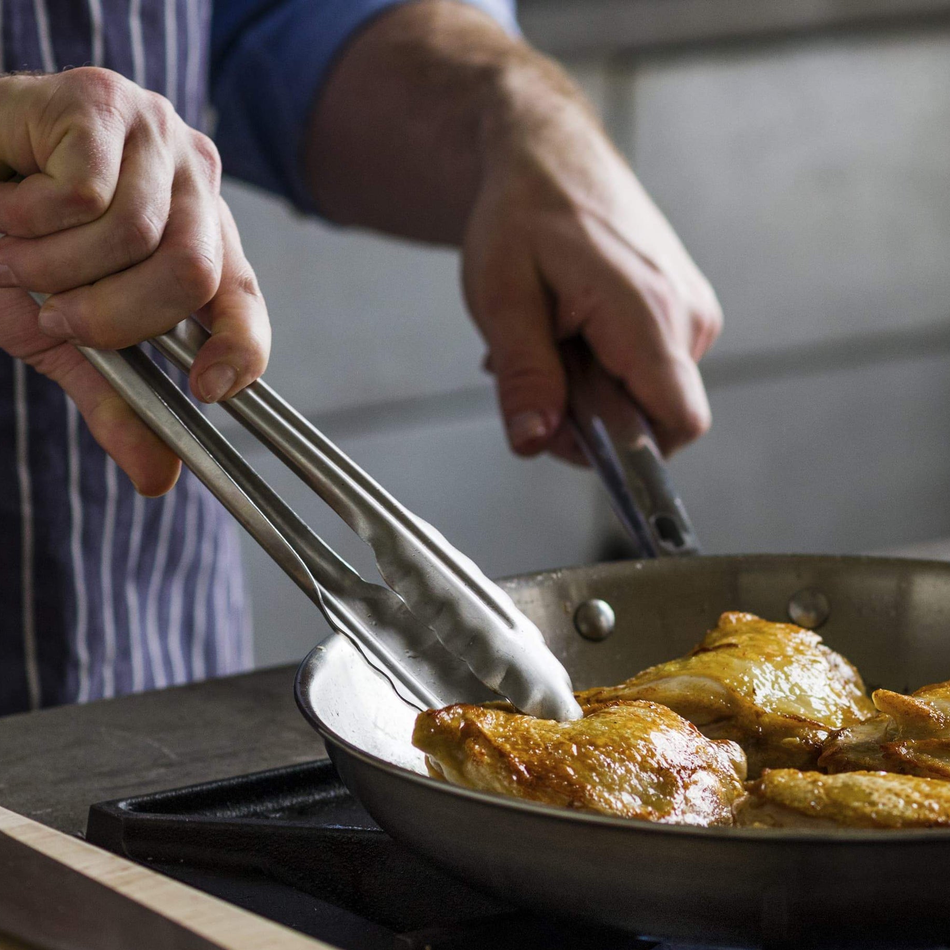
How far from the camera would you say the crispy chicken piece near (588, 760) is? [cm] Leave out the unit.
88.4
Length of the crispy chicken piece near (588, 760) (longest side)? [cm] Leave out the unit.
11.0
